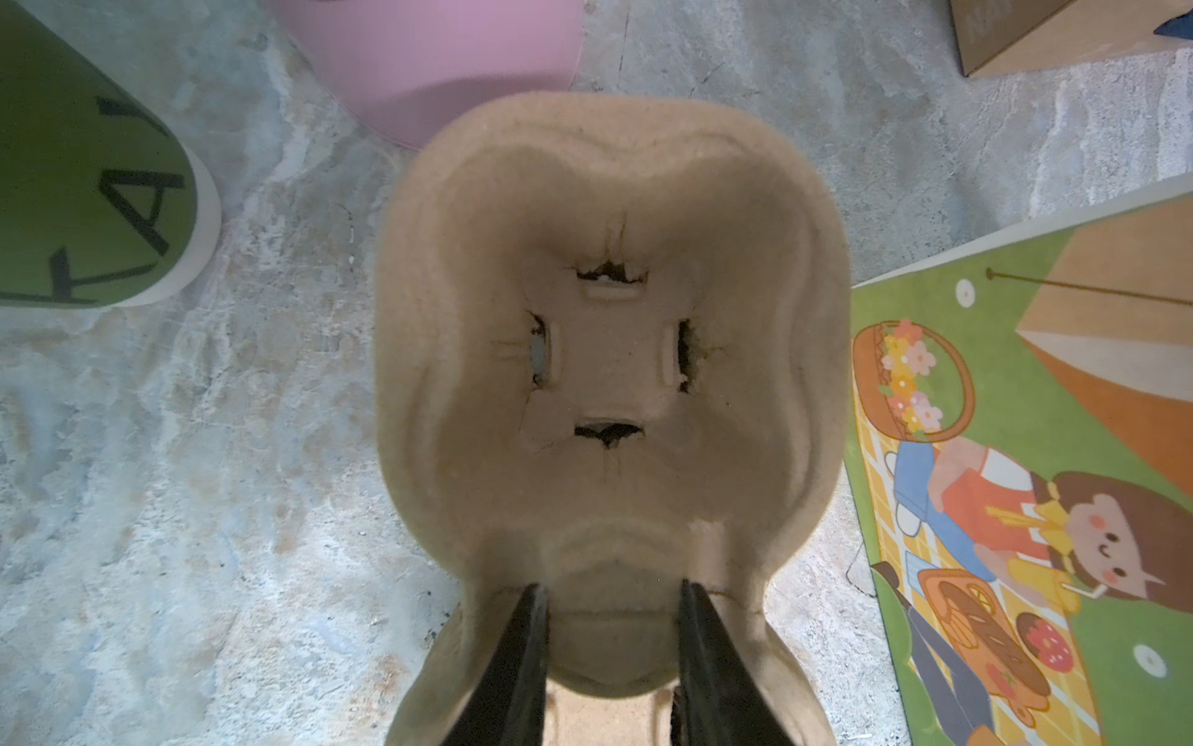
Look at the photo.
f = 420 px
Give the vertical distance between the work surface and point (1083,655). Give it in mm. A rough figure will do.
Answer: Its height is 76 millimetres.
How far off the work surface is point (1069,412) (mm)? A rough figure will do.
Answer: It's 87 millimetres up.
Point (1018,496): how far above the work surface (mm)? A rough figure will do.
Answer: Its height is 70 millimetres.
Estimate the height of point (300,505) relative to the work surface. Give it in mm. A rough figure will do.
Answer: It's 0 millimetres up.
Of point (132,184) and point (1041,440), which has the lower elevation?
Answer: It's point (132,184).
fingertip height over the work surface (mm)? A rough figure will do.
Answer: I'd estimate 72 millimetres.
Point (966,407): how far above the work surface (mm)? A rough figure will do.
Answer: It's 62 millimetres up.
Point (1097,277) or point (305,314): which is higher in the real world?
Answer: It's point (1097,277).
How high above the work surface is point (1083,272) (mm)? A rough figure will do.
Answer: It's 95 millimetres up.
